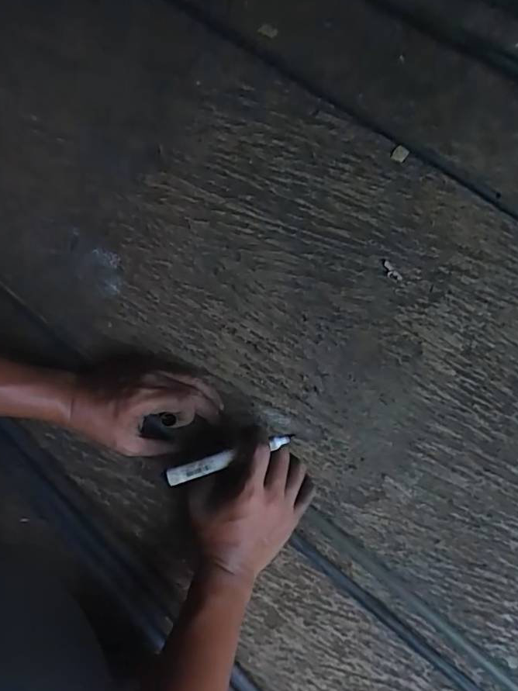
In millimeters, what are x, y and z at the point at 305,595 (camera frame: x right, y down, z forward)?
(44, 237, 463)

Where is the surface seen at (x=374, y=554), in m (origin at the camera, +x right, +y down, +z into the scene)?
(0.112, 0.202, 0.472)

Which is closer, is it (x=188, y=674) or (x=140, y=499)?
(x=188, y=674)

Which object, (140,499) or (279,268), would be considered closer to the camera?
(140,499)

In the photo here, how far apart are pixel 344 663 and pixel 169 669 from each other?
0.180 m

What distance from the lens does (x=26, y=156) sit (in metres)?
0.625

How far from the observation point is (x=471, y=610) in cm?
45.9

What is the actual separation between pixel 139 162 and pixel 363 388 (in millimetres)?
373

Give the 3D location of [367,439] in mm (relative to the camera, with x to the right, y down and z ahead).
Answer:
(111, 96, 500)

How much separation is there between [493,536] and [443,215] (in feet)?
1.124

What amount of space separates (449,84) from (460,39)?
0.227 ft

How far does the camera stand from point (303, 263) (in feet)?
1.797

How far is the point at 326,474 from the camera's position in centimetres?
49.1

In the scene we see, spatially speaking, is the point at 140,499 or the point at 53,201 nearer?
the point at 140,499

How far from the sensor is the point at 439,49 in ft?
2.002

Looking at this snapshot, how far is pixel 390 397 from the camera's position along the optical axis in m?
0.508

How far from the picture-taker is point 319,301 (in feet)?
1.763

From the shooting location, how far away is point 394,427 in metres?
0.501

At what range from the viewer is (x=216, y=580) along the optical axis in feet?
1.350

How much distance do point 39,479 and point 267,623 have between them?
0.857 ft

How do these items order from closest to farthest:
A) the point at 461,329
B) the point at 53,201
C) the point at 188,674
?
the point at 188,674
the point at 461,329
the point at 53,201

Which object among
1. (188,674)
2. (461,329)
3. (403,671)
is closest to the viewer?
(188,674)

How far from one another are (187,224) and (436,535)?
1.391 feet
